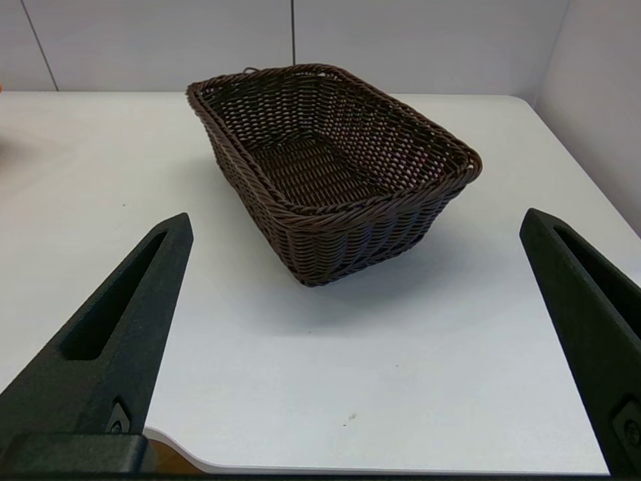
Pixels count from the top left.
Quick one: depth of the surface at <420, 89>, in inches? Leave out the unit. 29.3
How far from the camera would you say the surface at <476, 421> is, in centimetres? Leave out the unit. 31.1
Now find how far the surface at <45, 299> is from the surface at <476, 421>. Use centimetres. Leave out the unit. 38.2
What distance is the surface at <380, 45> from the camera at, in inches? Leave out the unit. 27.4
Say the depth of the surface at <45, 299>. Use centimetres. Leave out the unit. 37.1
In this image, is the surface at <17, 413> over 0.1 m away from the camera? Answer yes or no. No
